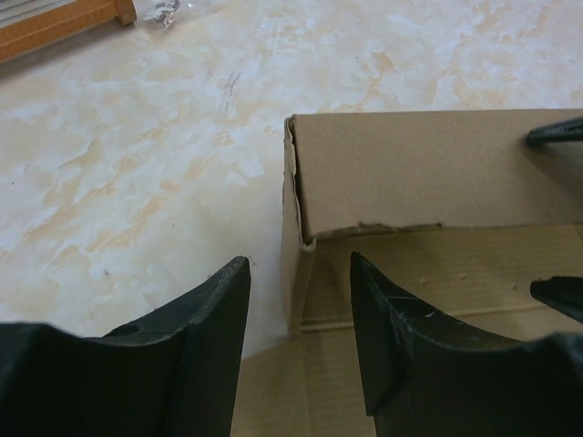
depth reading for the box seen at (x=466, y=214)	10.5 cm
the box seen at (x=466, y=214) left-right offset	right by 5.0 cm
